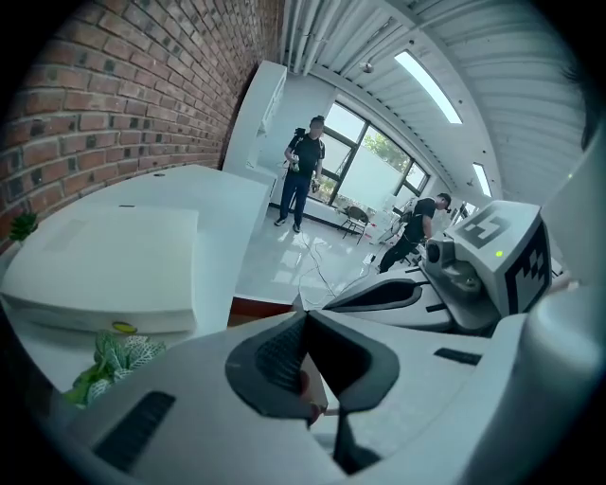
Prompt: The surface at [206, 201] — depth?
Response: Depth: 45.9 cm.

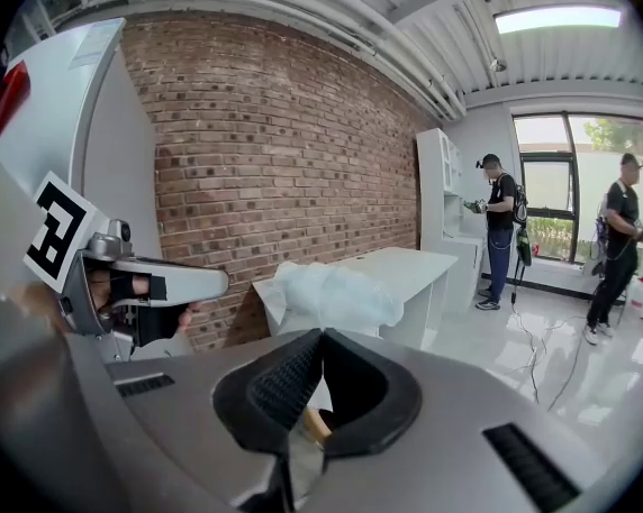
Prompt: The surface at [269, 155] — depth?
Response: Depth: 80.9 cm.

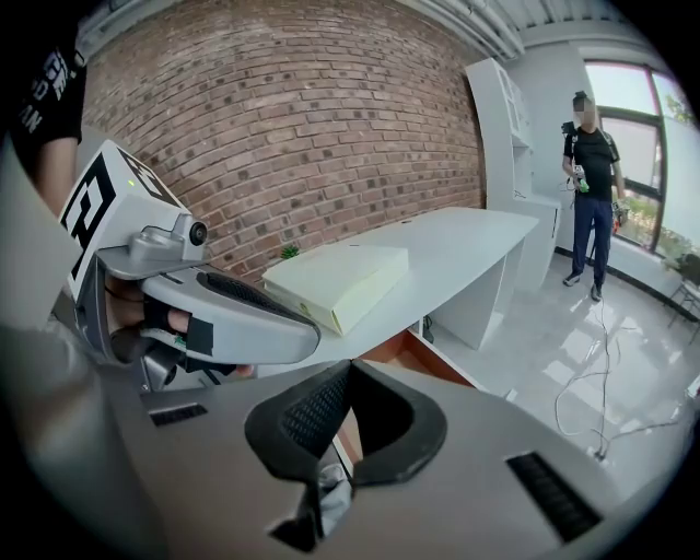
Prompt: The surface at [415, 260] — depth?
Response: Depth: 45.2 cm.

